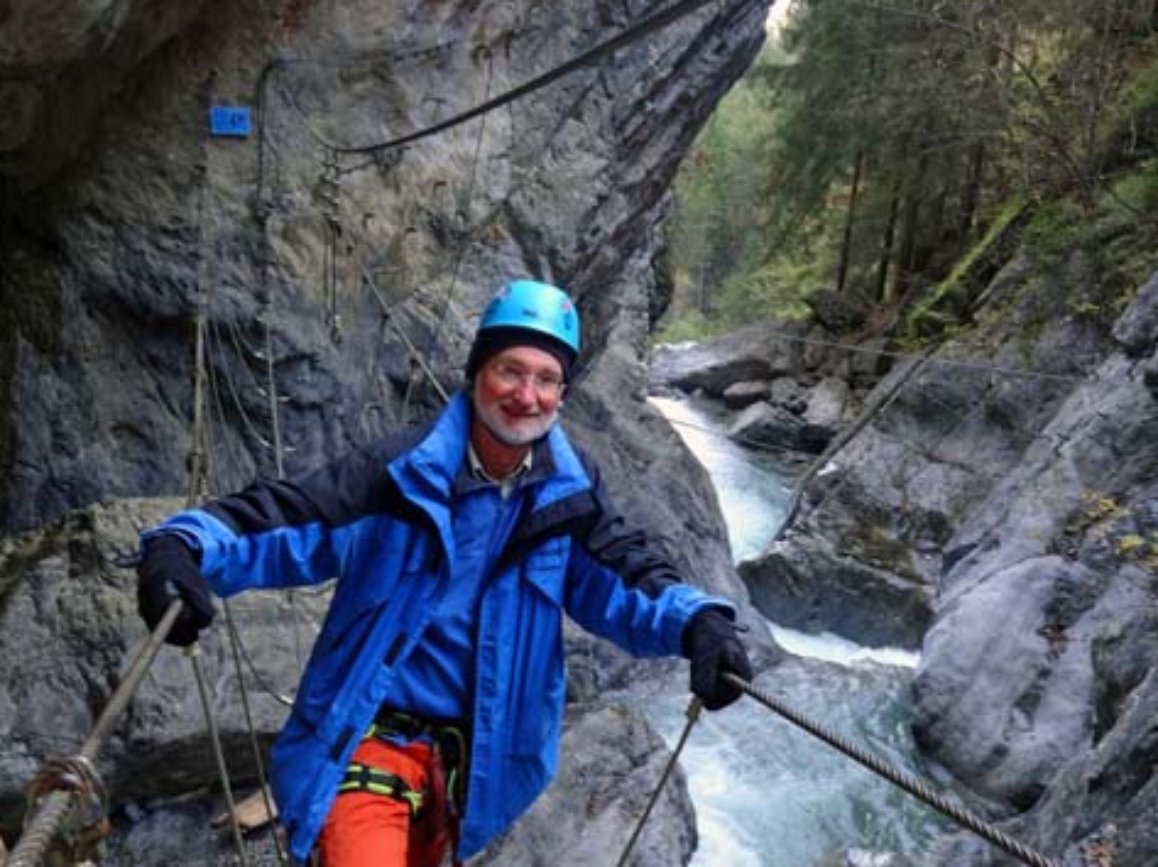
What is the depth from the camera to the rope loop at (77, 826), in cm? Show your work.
Edges: (72, 753), (72, 860)
Actual size across the line of sight ≈ 15.2 cm
Size in pixels = 860 - 753 = 107 px
Focal length ≈ 1000 px
Depth = focal length × actual size / size in pixels = 1000 × 15.2 / 107 = 142.1 cm
